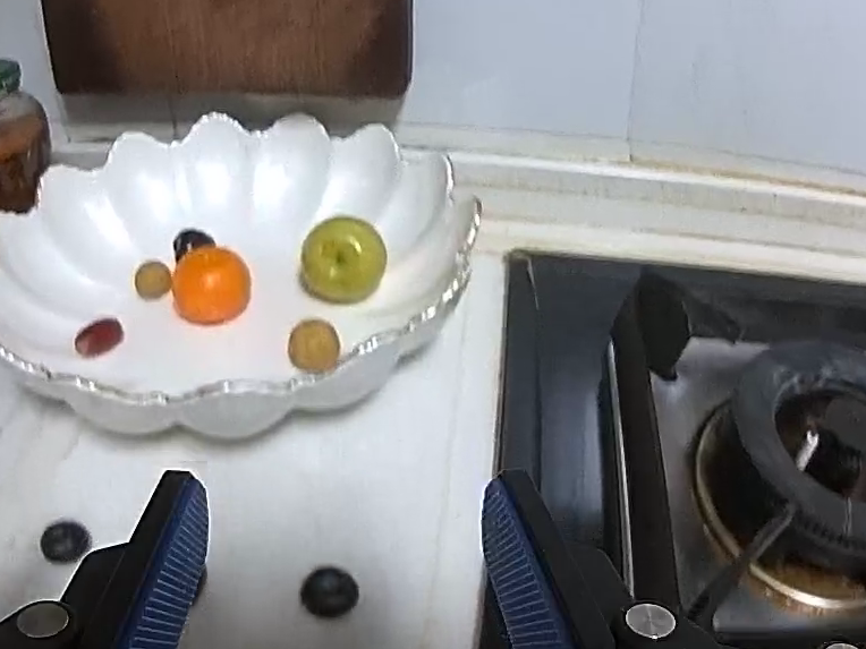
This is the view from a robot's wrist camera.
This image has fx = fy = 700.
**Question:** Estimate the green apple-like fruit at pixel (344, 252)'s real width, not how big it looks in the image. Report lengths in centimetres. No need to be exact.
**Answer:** 5

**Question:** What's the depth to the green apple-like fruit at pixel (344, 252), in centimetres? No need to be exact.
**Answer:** 38

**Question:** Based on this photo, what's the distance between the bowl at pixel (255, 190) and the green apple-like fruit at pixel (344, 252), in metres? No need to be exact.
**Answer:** 0.13

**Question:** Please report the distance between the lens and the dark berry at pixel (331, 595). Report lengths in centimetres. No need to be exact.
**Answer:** 25

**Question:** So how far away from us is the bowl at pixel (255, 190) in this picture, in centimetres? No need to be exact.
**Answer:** 49

